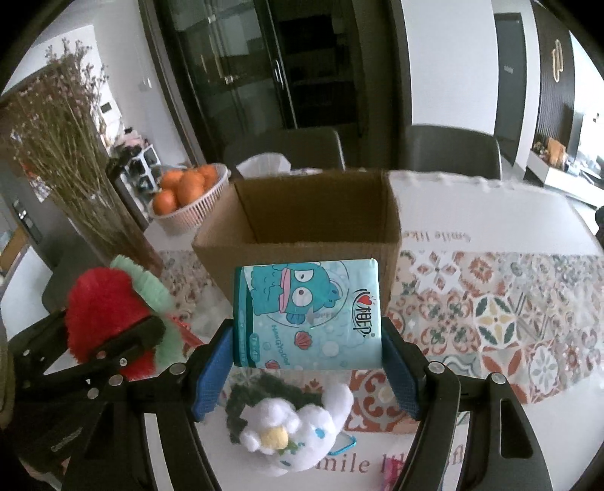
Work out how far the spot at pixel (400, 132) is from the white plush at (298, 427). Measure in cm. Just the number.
157.9
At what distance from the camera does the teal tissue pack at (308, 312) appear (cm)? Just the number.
10.1
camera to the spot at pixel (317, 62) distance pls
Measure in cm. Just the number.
106.2
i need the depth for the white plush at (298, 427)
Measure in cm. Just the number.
17.7
